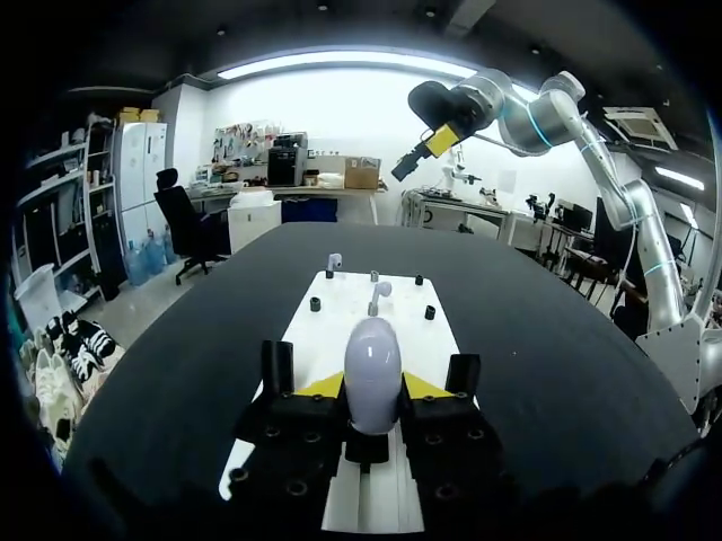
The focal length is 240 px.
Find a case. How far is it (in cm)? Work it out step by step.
Position in the image: (373, 354)
Edge pixels: (344, 375), (401, 375)
Apparent size = 401 - 344 = 57 px
Real size: about 2.4 cm
Distance from the camera = focal length * real size / apparent size = 240 * 2.4 / 57 = 10.1 cm
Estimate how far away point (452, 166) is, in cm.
245.0
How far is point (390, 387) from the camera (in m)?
0.095
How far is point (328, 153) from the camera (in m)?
2.632
